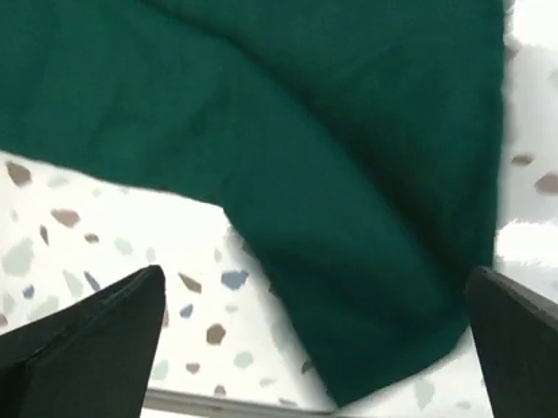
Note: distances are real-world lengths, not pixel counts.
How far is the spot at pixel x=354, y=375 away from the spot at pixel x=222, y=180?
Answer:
14.8 cm.
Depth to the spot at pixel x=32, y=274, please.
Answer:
38.2 cm.
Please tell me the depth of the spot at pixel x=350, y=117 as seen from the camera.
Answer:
29.8 cm.
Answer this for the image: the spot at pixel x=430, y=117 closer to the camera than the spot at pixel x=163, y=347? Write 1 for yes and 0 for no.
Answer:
1
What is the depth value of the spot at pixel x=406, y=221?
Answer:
30.0 cm.
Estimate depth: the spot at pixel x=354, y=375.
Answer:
33.1 cm.
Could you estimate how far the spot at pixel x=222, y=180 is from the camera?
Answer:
32.5 cm.
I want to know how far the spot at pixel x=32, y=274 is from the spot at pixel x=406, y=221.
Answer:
26.2 cm.
